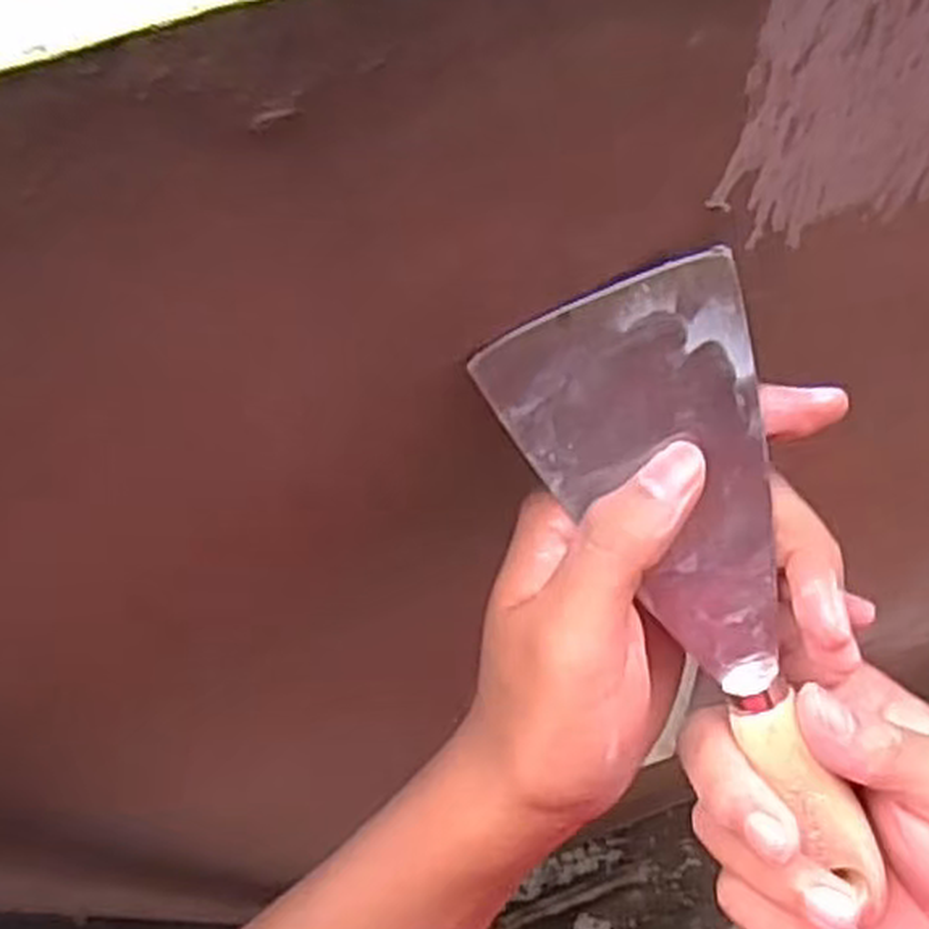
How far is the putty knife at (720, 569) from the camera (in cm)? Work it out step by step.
Edges: (576, 298), (882, 910)
Real span parallel to the image plane ~ 19.0 cm
Span in the image = sqrt((882 - 576)**2 + (910 - 298)**2) = 684 px
Focal length ~ 1070 px
Distance = focal length * real span / span in the image = 1070 * 19.0 / 684 = 29.7 cm
